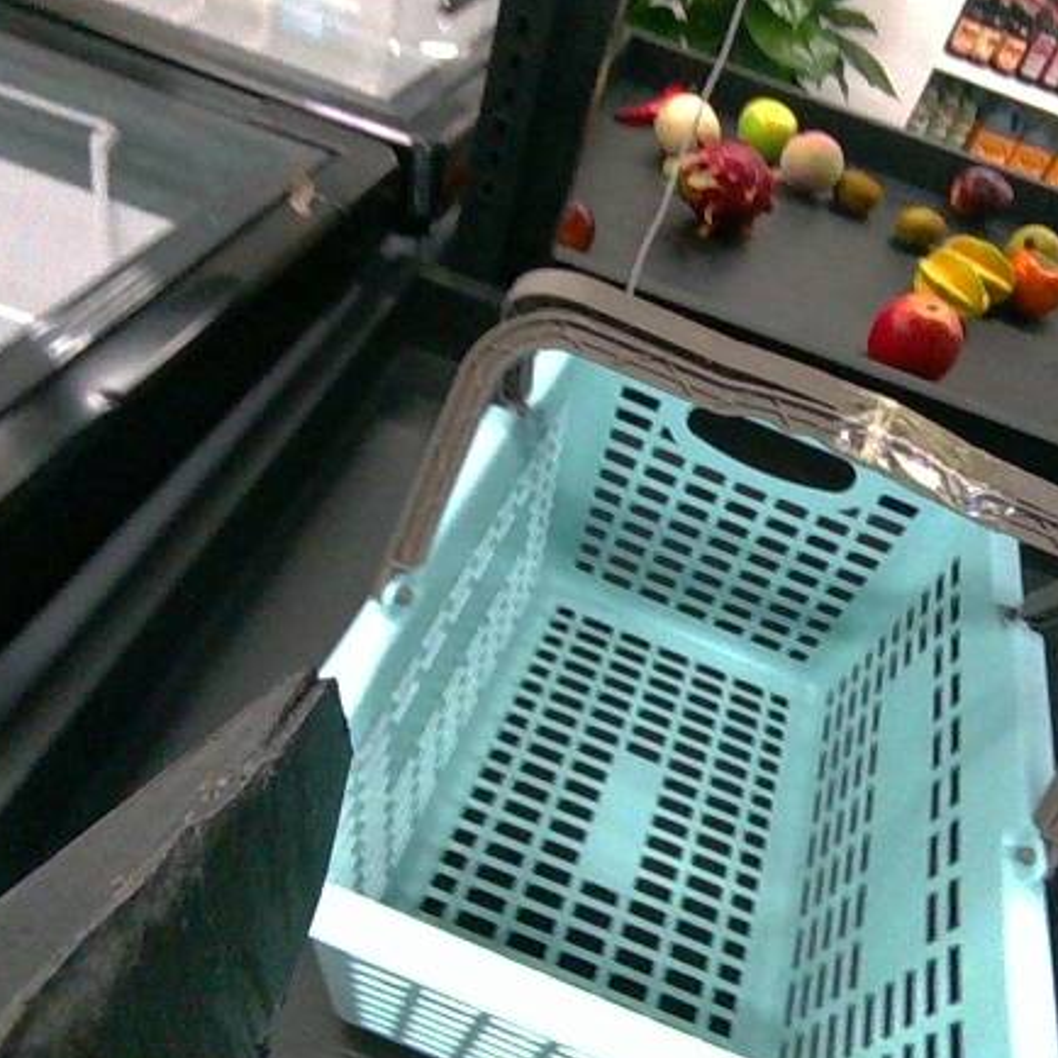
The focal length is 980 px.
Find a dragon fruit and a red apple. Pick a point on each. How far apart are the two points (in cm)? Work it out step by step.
Dragon fruit: pixel (722, 179), depth: about 113.9 cm
Red apple: pixel (917, 332), depth: about 102.5 cm
Offset in the image plane: about 28.0 cm
Depth offset = 113.9 - 102.5 = 11.4 cm
Total distance = sqrt(offset in the image plane^2 + depth offset^2) = sqrt(28.0^2 + 11.4^2) = 30.2 cm
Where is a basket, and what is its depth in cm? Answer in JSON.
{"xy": [708, 808], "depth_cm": 58.9}
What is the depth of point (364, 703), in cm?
36.2
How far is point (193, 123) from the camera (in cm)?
73.2
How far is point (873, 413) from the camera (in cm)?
35.1
